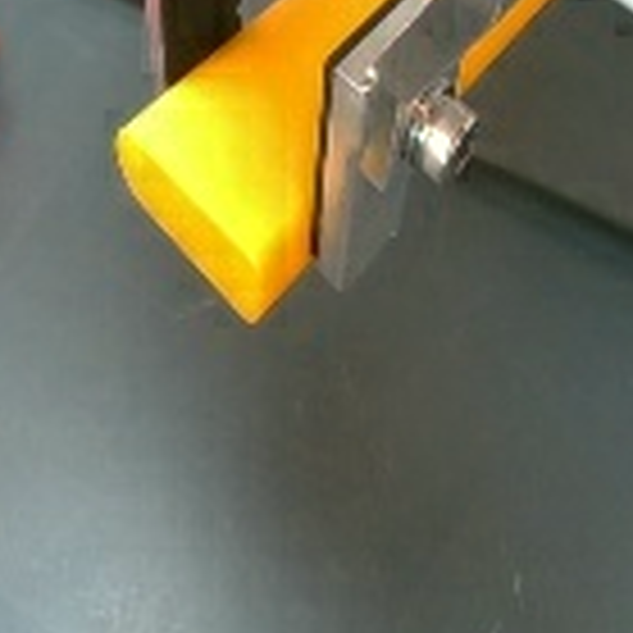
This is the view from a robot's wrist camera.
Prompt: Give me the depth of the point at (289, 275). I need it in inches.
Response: around 5.2 inches

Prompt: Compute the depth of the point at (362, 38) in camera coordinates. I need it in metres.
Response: around 0.109 metres

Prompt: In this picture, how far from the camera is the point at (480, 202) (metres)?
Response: around 0.282 metres

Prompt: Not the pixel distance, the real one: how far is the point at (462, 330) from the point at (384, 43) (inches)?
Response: around 6.3 inches

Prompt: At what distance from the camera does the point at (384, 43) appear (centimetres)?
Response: around 10.6 centimetres

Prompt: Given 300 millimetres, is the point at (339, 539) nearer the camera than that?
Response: yes

